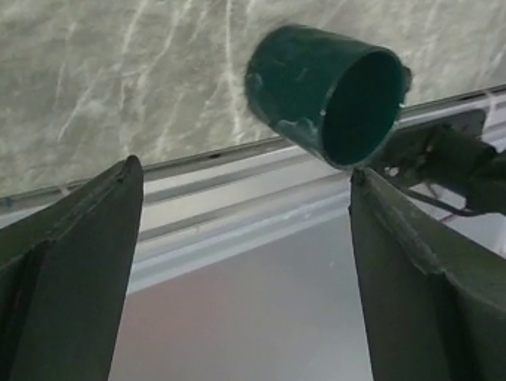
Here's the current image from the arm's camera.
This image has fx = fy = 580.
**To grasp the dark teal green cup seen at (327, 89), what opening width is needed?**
3.1 inches.

